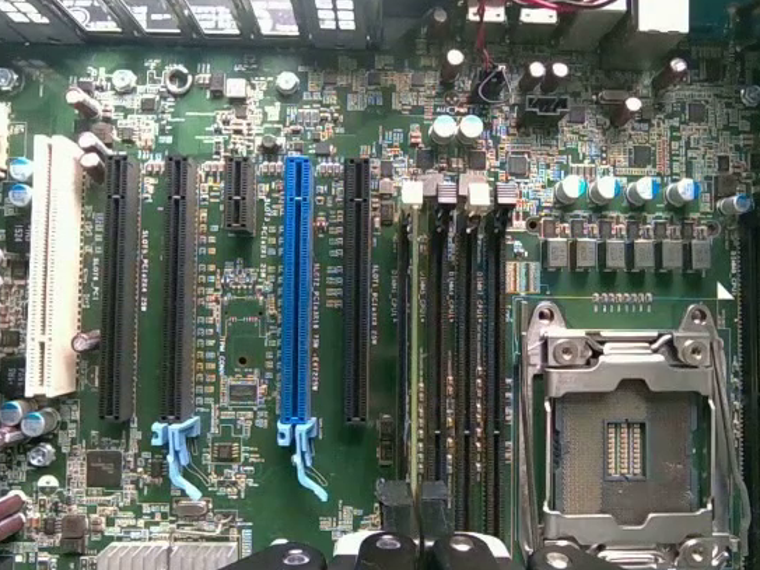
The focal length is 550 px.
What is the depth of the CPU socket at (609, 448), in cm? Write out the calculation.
Real size ≈ 7.6 cm
Edges: (519, 448), (727, 448)
Apparent size = 727 − 519 = 208 px
Depth = focal length × real size ÷ apparent size = 550 × 7.6 ÷ 208 = 20.1 cm
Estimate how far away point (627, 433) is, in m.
0.20
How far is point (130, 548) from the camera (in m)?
0.19
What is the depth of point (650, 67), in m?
0.20
